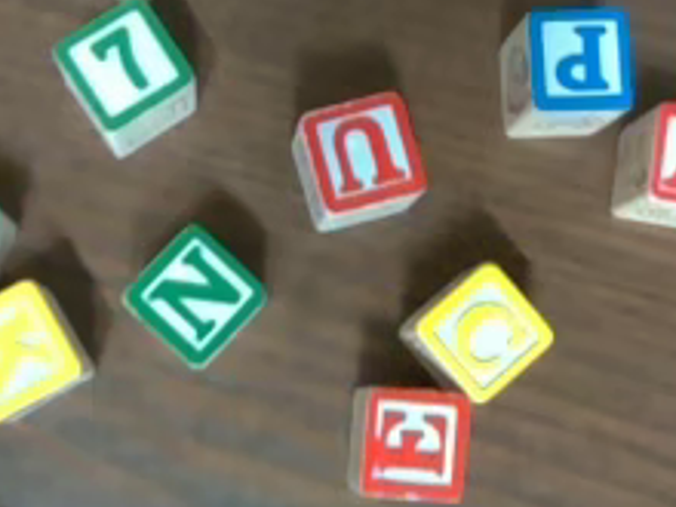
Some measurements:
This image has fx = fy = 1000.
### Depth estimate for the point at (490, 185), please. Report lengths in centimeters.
32.0 centimeters.

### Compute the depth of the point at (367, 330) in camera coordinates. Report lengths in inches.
12.2 inches.

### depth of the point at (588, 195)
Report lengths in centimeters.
32.3 centimeters.

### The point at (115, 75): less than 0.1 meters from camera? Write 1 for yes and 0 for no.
0

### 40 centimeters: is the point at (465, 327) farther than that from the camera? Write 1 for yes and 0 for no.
0

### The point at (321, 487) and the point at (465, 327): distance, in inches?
2.7 inches.

